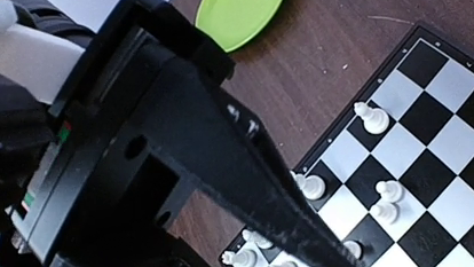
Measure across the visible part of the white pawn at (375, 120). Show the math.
True size ≈ 2.7 cm
Endpoints: (355, 113), (387, 125)
Size in pixels = √((387 − 355)² + (125 − 113)²) = 34 px
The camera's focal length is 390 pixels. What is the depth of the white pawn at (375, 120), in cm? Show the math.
Depth = focal length × true size ÷ size in pixels = 390 × 2.7 ÷ 34 = 31.0 cm
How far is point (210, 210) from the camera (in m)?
0.403
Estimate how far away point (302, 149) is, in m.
0.351
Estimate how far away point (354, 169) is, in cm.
29.6
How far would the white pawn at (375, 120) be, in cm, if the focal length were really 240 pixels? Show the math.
Depth = focal length × true size ÷ size in pixels = 240 × 2.7 ÷ 34 = 19.1 cm
